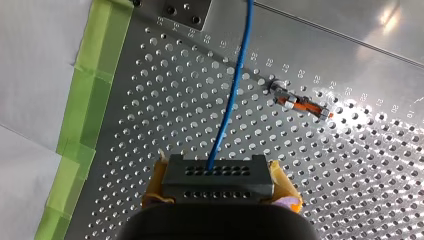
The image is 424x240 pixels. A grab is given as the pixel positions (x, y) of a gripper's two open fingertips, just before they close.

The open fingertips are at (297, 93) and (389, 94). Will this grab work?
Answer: No

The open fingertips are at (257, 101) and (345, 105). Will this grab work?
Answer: Yes

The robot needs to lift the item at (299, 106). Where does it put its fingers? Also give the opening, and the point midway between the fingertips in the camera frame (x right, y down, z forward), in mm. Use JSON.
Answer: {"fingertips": [[294, 122], [308, 84]], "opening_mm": 31, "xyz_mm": [69, -20, 237]}

